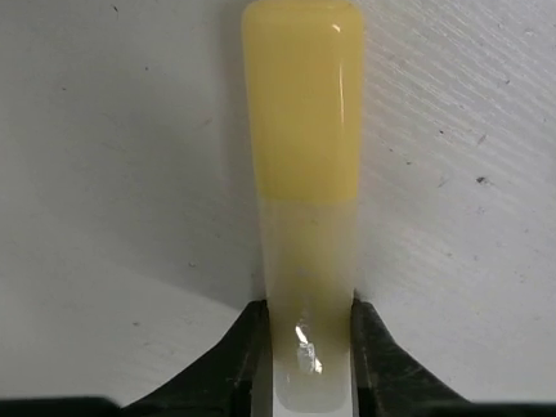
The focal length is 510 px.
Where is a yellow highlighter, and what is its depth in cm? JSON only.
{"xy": [303, 36], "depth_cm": 9.6}
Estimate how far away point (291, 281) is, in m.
0.13
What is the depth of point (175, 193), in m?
0.13
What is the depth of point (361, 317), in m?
0.13
